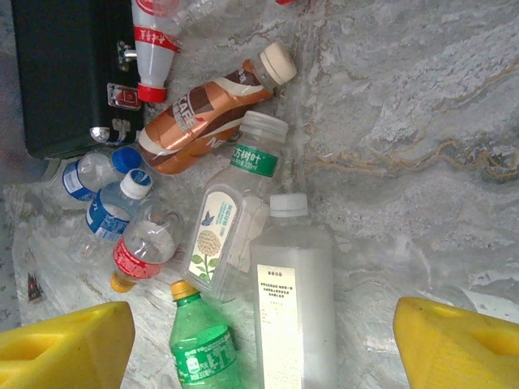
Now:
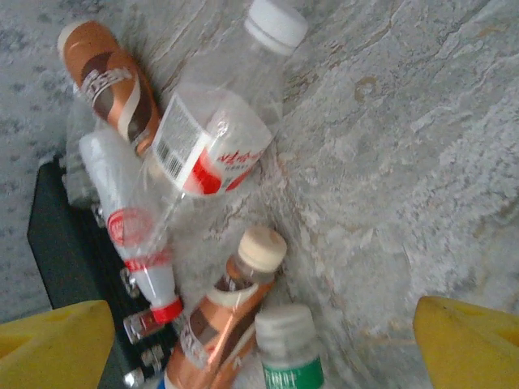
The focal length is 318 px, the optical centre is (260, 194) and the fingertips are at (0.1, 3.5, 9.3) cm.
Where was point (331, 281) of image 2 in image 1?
[315, 112]
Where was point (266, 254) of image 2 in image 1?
[283, 66]
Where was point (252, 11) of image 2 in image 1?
out of view
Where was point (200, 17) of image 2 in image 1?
out of view
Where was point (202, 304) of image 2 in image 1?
[208, 85]
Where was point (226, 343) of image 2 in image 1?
[214, 121]
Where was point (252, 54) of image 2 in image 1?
out of view
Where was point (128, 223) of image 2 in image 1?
out of view
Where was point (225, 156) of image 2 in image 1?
out of view
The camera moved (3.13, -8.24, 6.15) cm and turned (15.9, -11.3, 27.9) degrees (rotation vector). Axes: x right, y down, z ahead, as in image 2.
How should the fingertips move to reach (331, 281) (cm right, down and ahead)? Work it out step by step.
Match in image 1: (315, 112)
Lens distortion: small
With the camera's turn undone = (315, 112) rotated by (-15.9, 11.3, -27.9) degrees = (352, 166)
Parallax in y = 166 − 281 = -115 px
Pixels from centre = 166 − 194 = -28 px
Depth = (focal length × move down − pixels from centre × move ahead) ÷ parallax = (318 × (-8.24) − (-28) × 6.15) ÷ (-115) = (-2620.32 − (-172.2)) ÷ (-115) = -2448.12 ÷ (-115) = 21.3 cm
Right of the camera = (x − centre x) × depth ÷ focal length = (331 − 260) × 21.3 ÷ 318 = 4.8 cm
Down from the camera = (y − centre y) × depth ÷ focal length = (281 − 194) × 21.3 ÷ 318 = 5.8 cm
Offset = (right, down, depth) − fingertips = (4.8, 5.8, 21.3) − (0.1, 3.5, 9.3) = (4.7, 2.3, 12.0) cm
Is that point where the fingertips would close? no
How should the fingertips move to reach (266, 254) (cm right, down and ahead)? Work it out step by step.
Match in image 1: (283, 66)
Lens distortion: small
With the camera's turn undone = (283, 66) rotated by (-15.9, 11.3, -27.9) degrees = (302, 146)
Parallax in y = 146 − 254 = -108 px
Pixels from centre = 146 − 194 = -48 px
Depth = (focal length × move down − pixels from centre × move ahead) ÷ parallax = (318 × (-8.24) − (-48) × 6.15) ÷ (-108) = (-2620.32 − (-295.2)) ÷ (-108) = -2325.12 ÷ (-108) = 21.5 cm
Right of the camera = (x − centre x) × depth ÷ focal length = (266 − 260) × 21.5 ÷ 318 = 0.4 cm
Down from the camera = (y − centre y) × depth ÷ focal length = (254 − 194) × 21.5 ÷ 318 = 4.1 cm
Offset = (right, down, depth) − fingertips = (0.4, 4.1, 21.5) − (0.1, 3.5, 9.3) = (0.3, 0.6, 12.2) cm
Is that point where the fingertips would close? no
